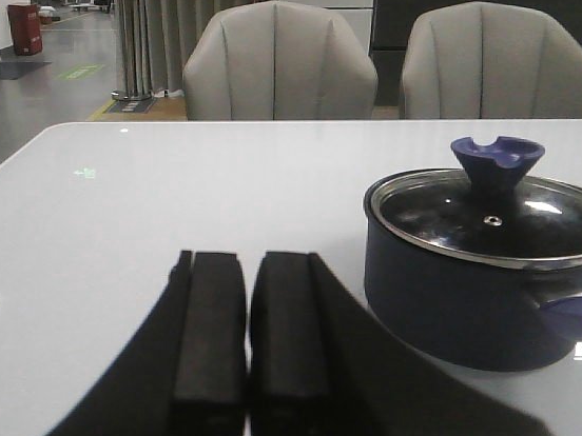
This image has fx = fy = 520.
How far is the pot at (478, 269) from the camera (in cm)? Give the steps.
Real span ≈ 15.2 cm
Opposite edges: (477, 145), (477, 368)
Apparent span = 368 - 145 = 223 px
Distance = focal length × real span / apparent span = 520 × 15.2 / 223 = 35.4 cm
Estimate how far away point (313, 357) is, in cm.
8.7
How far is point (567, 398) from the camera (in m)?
0.331
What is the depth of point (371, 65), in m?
1.262
